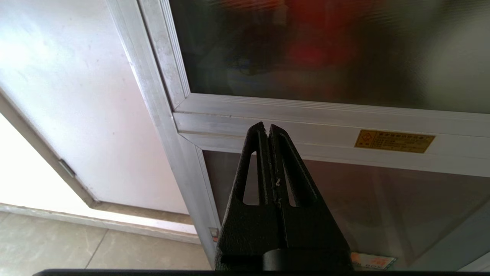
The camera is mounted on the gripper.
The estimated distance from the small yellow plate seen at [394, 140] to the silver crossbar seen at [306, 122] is 0.118 m.
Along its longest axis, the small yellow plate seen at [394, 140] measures 0.092 m.
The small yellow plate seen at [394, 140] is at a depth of 0.328 m.
